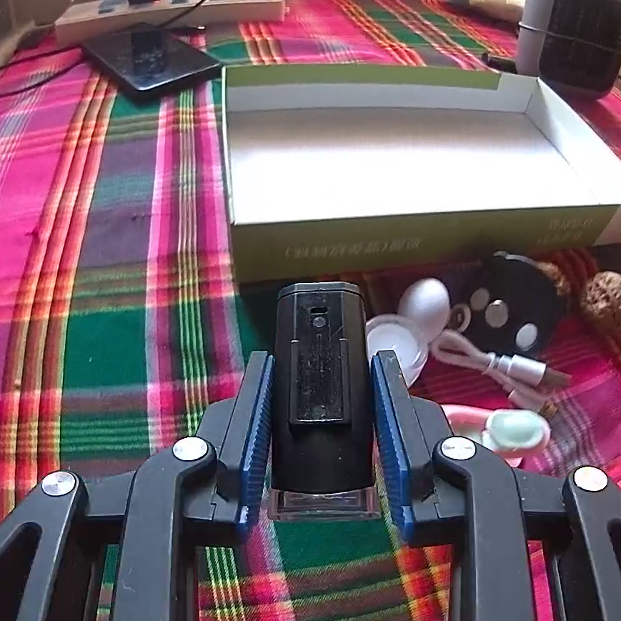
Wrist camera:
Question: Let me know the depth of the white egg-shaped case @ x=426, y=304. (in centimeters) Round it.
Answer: 16 cm.

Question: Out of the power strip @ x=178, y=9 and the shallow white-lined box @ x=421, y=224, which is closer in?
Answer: The shallow white-lined box.

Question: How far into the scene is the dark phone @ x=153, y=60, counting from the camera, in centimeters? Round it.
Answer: 32 cm.

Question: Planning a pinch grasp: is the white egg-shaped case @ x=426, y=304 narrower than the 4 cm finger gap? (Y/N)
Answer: Y.

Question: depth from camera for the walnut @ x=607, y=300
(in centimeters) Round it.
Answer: 17 cm.

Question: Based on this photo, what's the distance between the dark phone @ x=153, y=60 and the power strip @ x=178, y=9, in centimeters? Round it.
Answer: 12 cm.

